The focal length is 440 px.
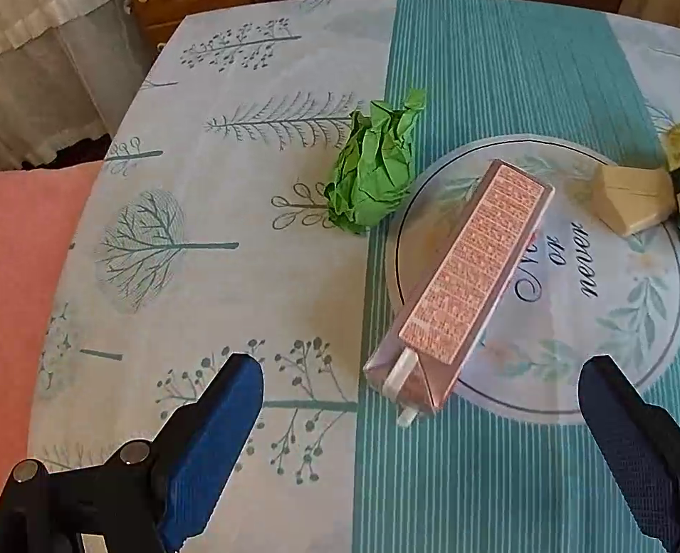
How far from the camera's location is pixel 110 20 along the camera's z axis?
906 millimetres

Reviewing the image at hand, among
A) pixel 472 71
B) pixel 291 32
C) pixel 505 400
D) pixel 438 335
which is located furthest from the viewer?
pixel 291 32

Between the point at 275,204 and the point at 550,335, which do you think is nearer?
the point at 550,335

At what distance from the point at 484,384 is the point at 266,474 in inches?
5.12

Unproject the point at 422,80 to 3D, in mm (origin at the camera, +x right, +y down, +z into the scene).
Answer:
(63, -157, 323)

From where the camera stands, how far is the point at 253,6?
411mm

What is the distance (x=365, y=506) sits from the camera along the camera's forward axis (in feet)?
0.68

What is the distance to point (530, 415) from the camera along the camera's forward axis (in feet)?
0.70

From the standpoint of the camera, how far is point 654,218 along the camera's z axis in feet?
0.74

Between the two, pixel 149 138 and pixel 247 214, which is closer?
pixel 247 214

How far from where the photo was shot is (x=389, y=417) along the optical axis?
226 millimetres

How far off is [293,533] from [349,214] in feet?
0.59

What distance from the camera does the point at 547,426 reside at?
20.8 cm

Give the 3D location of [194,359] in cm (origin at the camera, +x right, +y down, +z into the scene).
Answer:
(-9.1, 5.1, 25.7)

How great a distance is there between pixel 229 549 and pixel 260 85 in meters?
0.34

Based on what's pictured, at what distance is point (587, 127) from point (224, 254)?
282 millimetres

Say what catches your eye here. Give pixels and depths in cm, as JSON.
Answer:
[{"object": "crumpled green paper ball", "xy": [375, 164], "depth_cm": 24.8}, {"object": "pink carton", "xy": [466, 282], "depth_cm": 19.5}, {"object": "light blue tablecloth", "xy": [275, 543], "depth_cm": 20.6}]

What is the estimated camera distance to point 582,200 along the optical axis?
10.16 inches
